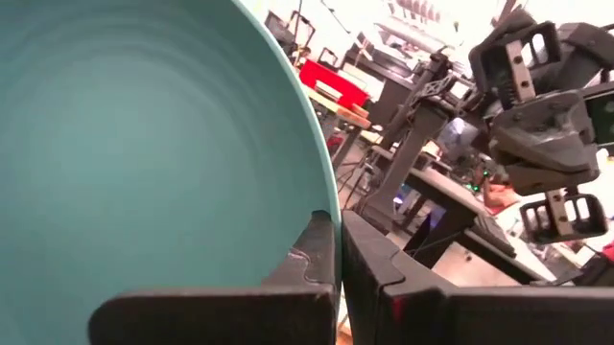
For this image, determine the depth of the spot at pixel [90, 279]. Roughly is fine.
14 centimeters.
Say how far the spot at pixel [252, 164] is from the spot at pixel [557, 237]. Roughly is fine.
29 centimeters.
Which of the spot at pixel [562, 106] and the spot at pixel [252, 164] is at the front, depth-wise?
The spot at pixel [252, 164].
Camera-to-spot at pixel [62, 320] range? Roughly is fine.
14 centimeters.
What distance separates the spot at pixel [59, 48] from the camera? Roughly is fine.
12 centimeters.
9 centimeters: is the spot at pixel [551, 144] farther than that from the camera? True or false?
True.
